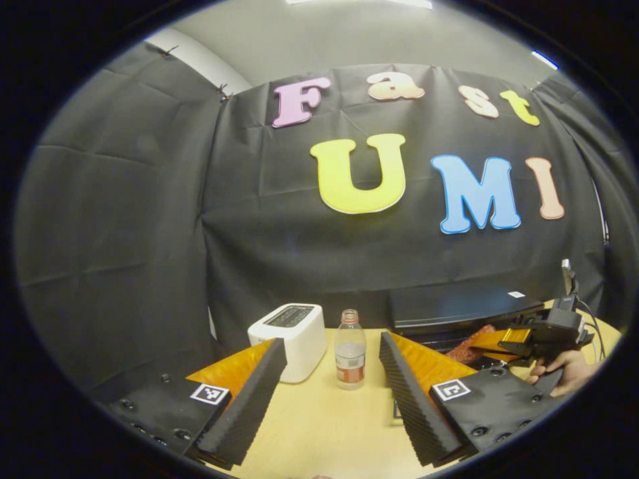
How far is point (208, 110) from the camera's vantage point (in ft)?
2.735

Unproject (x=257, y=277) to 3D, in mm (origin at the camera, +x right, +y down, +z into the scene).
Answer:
(-224, 154, 739)

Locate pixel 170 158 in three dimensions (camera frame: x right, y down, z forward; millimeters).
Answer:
(-595, -368, 638)

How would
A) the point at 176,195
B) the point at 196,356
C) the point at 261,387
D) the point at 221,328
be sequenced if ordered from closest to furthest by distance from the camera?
the point at 261,387
the point at 196,356
the point at 176,195
the point at 221,328

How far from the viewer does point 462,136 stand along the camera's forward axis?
0.596 meters

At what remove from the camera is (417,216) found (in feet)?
2.069

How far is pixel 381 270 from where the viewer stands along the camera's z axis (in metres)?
0.653

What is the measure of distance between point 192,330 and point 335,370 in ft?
1.676

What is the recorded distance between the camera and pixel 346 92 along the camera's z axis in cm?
75.1

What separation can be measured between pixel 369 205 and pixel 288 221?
0.911 ft

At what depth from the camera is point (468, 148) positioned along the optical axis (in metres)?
0.589

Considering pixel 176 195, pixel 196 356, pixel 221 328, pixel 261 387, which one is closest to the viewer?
pixel 261 387

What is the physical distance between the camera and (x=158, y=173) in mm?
588

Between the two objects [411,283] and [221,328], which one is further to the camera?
[221,328]

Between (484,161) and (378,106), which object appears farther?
(378,106)

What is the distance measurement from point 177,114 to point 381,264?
3.800 feet

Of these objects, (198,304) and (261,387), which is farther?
(198,304)

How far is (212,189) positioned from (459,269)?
3.281ft

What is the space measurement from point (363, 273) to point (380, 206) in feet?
0.814

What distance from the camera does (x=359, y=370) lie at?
338 millimetres

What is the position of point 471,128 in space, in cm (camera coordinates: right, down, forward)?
(61.0, -52.2, 58.2)

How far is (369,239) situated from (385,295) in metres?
0.214

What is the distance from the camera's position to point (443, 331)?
28.7 centimetres
